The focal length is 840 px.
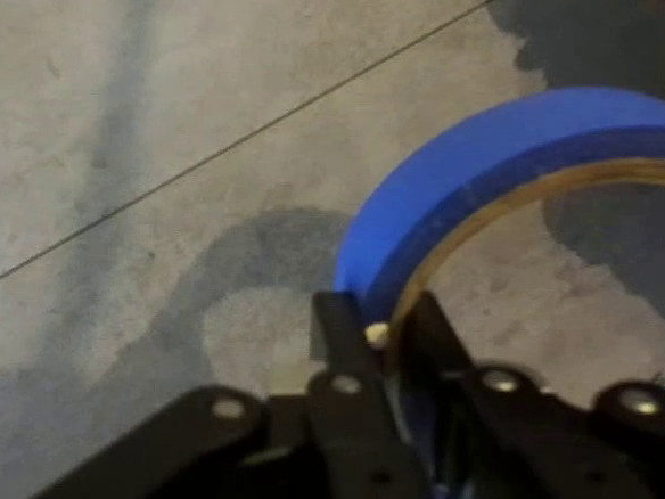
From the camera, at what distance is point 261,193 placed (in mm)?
259

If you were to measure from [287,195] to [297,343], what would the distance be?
0.170ft

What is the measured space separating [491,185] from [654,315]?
0.633ft

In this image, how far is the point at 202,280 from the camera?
262 mm

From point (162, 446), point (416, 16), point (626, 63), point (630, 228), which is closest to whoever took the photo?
point (162, 446)

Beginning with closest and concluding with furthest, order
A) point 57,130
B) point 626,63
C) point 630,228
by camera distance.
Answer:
point 57,130 → point 626,63 → point 630,228

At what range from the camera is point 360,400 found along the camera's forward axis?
0.408 ft

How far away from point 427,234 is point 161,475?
73 mm

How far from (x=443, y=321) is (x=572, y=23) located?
0.153m

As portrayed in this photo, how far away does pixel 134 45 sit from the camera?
9.18 inches

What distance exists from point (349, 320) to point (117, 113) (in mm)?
118

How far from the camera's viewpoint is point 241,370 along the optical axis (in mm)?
277

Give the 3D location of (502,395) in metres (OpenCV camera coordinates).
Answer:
(0.025, 0.022, 0.128)

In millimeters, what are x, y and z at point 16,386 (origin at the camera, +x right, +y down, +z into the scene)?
(-100, 44, 255)

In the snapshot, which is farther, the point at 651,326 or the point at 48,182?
the point at 651,326

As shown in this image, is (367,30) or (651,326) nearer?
(367,30)

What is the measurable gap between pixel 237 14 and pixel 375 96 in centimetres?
5.0

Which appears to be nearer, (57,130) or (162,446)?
(162,446)

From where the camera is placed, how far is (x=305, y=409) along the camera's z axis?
4.84 inches

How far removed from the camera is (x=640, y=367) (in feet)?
1.073

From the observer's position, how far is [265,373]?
0.919 feet

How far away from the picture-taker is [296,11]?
0.802ft

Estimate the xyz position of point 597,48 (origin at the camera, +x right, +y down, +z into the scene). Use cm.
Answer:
(8.2, -6.3, 27.8)
